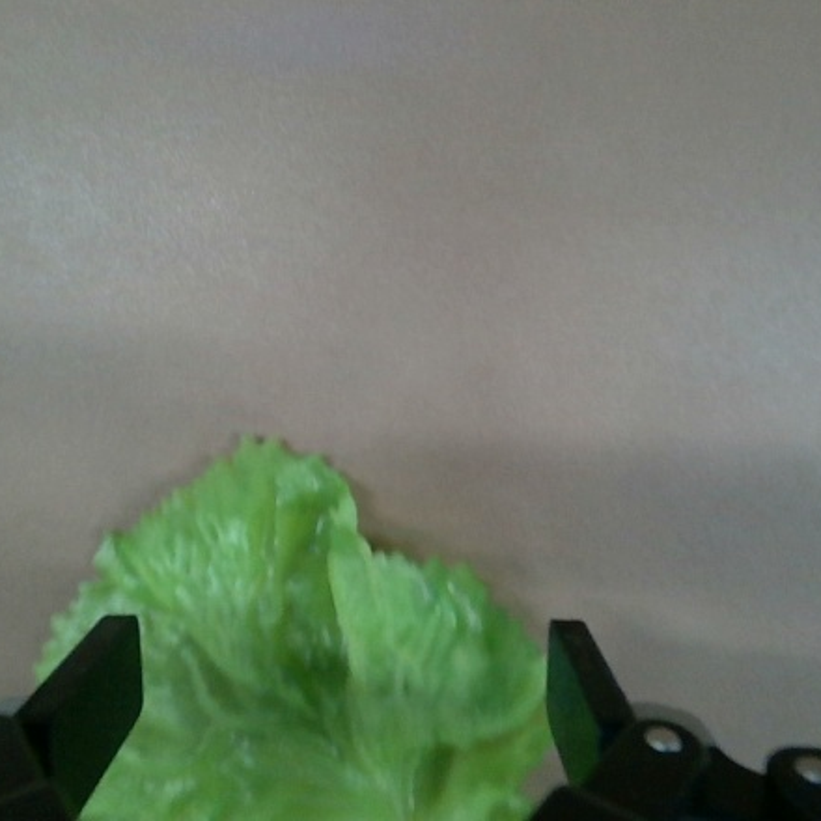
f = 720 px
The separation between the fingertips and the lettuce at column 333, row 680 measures 11 mm.
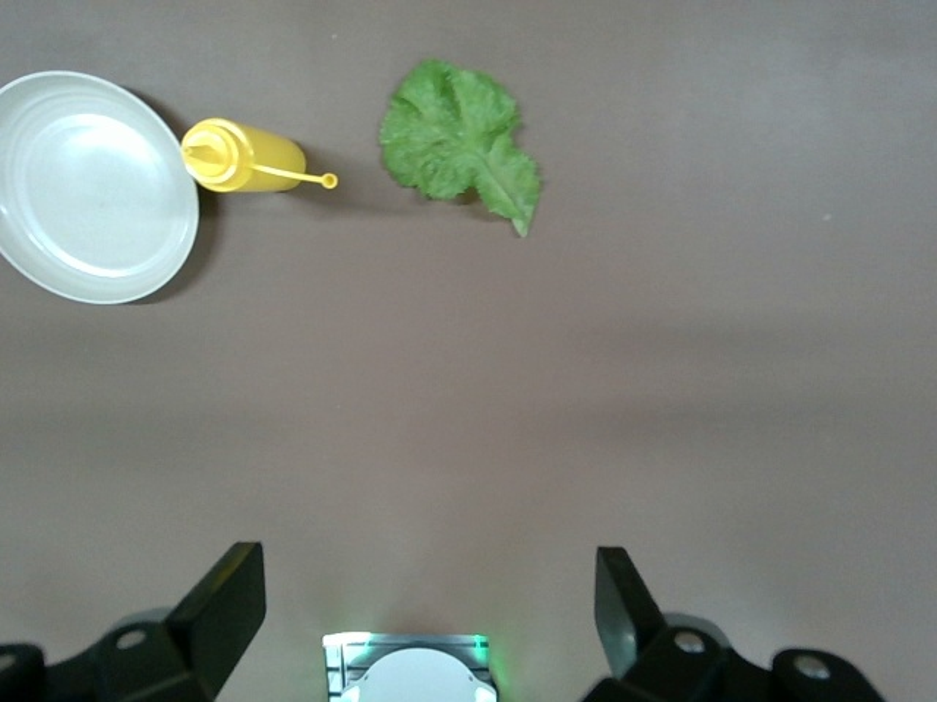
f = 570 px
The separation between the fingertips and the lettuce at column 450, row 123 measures 425 mm.
